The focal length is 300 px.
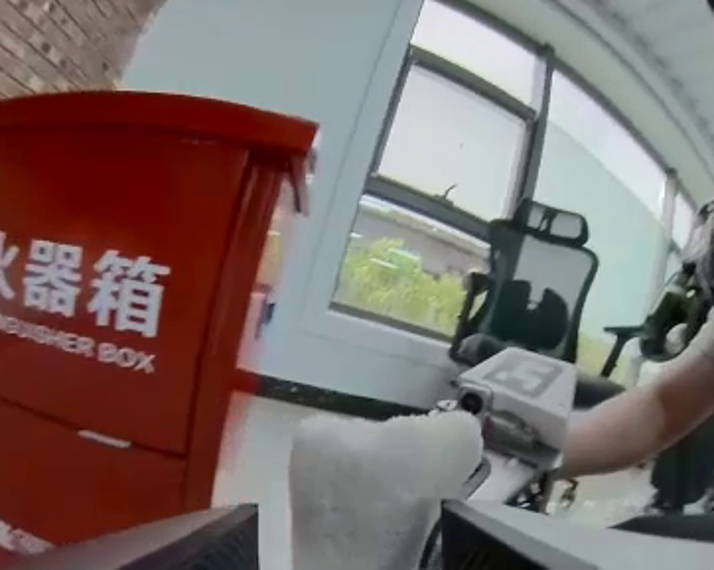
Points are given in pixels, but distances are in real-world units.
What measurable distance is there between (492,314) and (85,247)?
1.25 meters

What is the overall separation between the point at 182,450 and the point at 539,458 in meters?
0.24

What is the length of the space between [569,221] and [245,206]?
1495 millimetres

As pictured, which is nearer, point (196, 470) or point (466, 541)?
point (466, 541)

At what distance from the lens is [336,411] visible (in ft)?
3.77

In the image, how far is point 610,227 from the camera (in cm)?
188.5

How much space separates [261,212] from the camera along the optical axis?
0.17 meters

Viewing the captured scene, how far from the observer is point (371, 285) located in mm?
1549

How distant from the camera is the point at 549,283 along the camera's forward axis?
1.19m

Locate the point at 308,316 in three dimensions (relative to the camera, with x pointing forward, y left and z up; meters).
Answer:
(1.151, 0.189, -0.120)

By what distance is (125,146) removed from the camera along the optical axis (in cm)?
15.6

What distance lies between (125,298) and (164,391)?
0.202 ft

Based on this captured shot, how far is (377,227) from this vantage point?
1.57 meters

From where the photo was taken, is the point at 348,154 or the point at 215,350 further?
the point at 348,154

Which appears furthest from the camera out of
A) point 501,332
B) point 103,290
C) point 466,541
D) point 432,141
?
point 432,141

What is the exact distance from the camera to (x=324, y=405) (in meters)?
1.14

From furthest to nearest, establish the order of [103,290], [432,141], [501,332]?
[432,141]
[501,332]
[103,290]

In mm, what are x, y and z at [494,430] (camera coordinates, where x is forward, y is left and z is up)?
(180, -98, -99)

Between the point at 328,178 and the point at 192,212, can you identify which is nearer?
the point at 192,212

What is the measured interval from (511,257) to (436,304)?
0.50 meters

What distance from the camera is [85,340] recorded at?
146 mm

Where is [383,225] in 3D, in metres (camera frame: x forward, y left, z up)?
(1.576, -0.137, 0.310)

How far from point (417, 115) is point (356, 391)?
1473 millimetres
